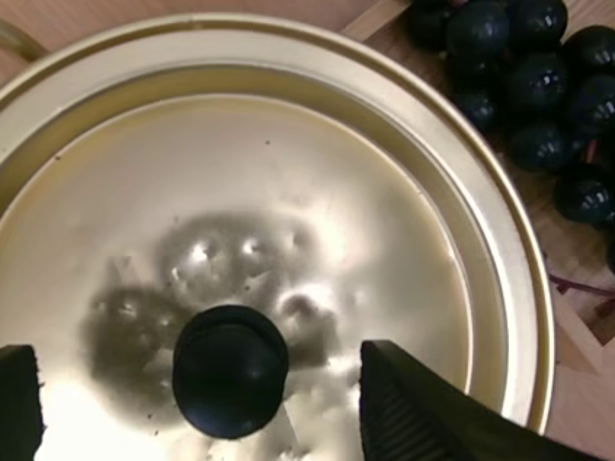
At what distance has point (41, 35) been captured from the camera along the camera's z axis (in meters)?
0.208

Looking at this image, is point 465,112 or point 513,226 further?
point 465,112

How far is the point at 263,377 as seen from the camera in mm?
126

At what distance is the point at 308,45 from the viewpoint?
142 millimetres

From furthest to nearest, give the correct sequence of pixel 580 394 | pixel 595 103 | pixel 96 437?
pixel 580 394 > pixel 595 103 > pixel 96 437

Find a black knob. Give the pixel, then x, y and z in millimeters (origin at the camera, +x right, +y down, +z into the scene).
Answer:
(227,371), at (-18, 31, 124)

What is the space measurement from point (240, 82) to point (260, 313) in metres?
0.059

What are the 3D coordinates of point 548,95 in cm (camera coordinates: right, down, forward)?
(8.0, -4.5, 19.4)

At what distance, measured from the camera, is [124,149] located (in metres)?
0.139

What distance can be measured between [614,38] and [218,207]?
0.506ft

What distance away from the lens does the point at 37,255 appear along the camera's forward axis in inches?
5.32

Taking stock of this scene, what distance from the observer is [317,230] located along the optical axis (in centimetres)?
14.8

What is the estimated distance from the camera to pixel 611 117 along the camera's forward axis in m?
0.193

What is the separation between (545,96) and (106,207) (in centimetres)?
14.6

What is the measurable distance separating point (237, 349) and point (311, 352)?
2.7 centimetres

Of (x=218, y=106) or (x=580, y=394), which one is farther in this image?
(x=580, y=394)

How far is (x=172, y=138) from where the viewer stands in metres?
0.141

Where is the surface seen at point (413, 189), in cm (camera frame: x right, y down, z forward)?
(2.8, -1.1, 15.3)
